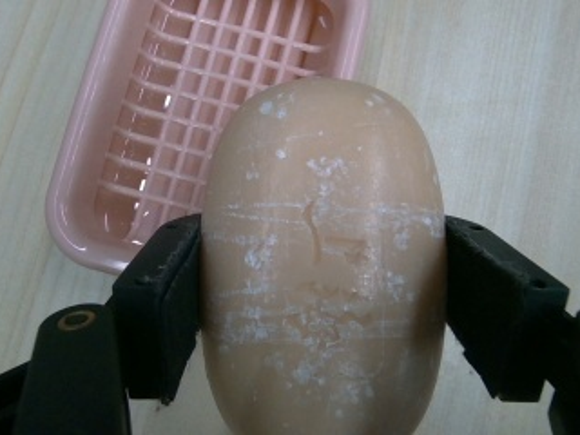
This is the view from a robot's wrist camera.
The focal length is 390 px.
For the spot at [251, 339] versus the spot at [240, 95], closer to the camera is the spot at [251, 339].
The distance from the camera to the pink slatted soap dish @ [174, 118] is 15 centimetres.
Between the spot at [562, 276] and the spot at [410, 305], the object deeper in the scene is the spot at [562, 276].
